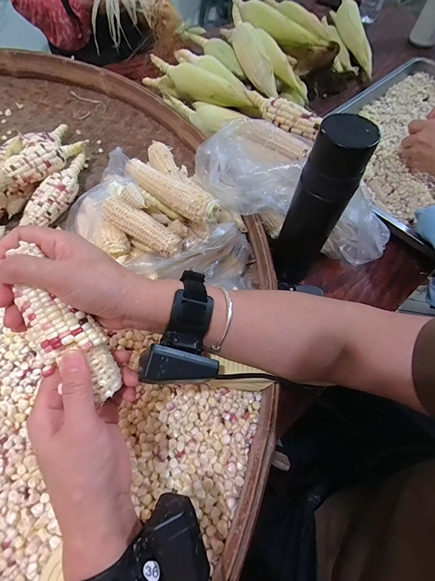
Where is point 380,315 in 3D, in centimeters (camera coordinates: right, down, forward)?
(16.9, 2.6, 30.3)

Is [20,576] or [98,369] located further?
[20,576]

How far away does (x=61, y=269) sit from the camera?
217 millimetres

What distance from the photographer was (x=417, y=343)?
260 millimetres

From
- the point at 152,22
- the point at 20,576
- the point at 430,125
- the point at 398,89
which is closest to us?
the point at 20,576

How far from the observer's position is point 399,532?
251 mm

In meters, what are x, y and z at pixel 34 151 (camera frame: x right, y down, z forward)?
(-0.298, -0.226, 0.476)

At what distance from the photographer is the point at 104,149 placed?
1.985 ft

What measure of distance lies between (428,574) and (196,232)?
14.72 inches

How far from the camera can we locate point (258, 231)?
1.422 ft

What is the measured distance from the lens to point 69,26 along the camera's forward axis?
30.90 inches

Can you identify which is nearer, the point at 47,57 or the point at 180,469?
the point at 180,469

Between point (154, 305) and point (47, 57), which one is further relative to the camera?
point (47, 57)

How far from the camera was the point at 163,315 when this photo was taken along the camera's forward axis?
253mm

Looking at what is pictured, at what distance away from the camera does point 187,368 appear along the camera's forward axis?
10.36 inches

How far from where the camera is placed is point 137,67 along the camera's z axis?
2.522 ft

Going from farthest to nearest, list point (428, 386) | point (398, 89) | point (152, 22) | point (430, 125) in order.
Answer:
1. point (398, 89)
2. point (152, 22)
3. point (430, 125)
4. point (428, 386)

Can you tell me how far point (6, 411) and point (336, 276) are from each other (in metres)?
0.507

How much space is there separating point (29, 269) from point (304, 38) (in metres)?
0.788

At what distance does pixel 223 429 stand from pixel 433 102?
1024 millimetres

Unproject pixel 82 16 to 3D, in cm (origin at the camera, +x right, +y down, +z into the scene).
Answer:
(-35.0, -71.2, 75.8)

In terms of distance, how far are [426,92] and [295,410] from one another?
3.210 ft

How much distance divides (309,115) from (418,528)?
1.966 ft
